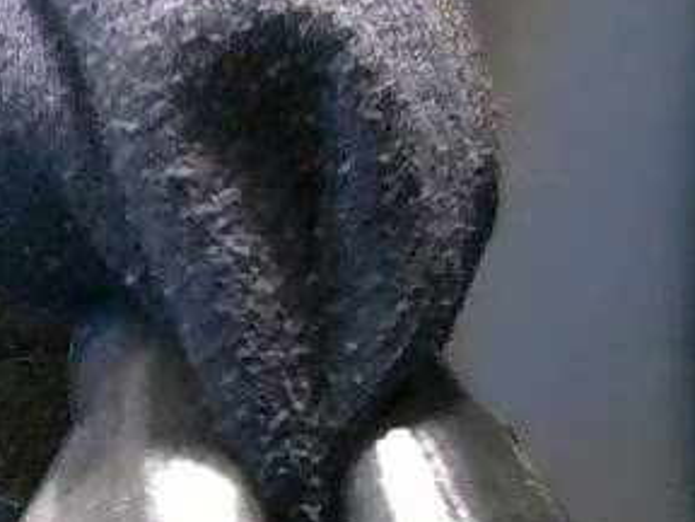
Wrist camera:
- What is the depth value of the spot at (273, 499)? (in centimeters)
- 6.1 centimeters
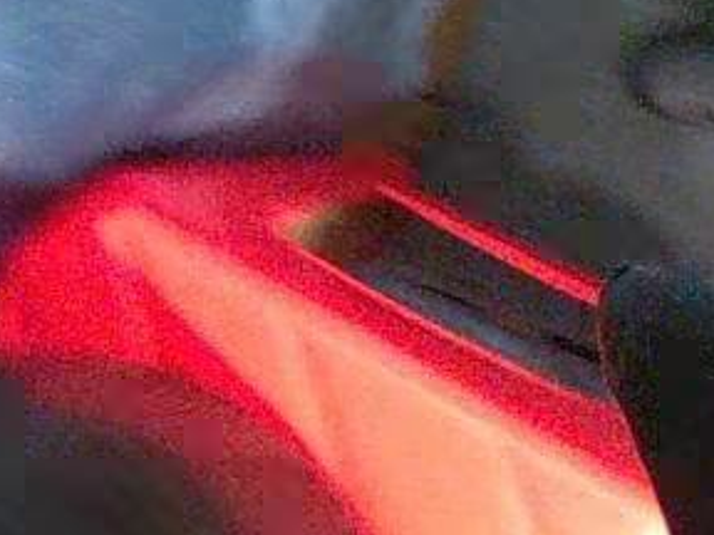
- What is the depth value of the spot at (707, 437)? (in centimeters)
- 9.1 centimeters
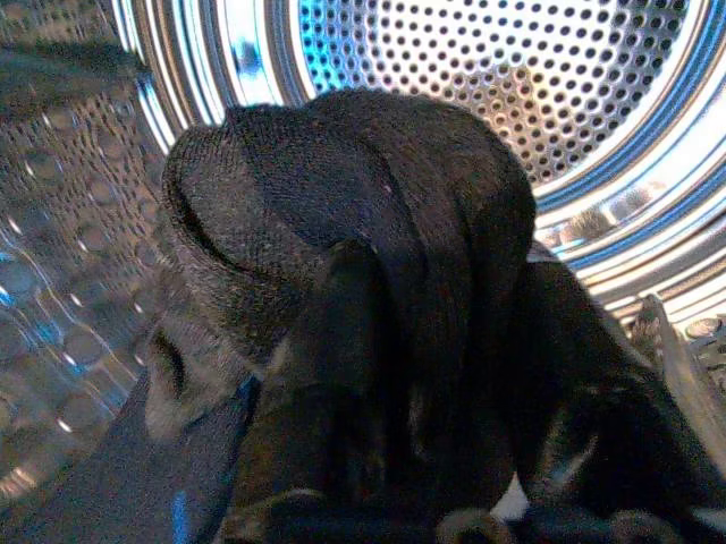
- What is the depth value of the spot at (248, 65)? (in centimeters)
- 45.3 centimeters
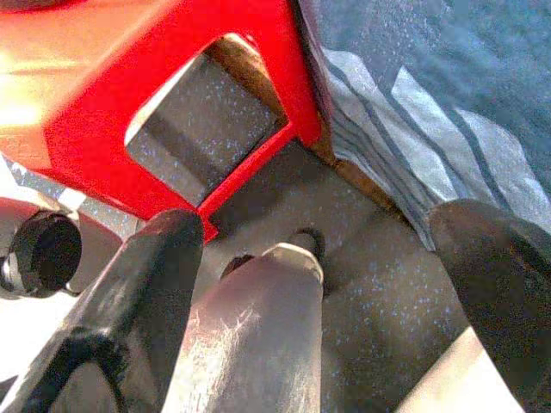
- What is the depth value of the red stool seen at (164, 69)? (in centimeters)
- 28.9 centimeters
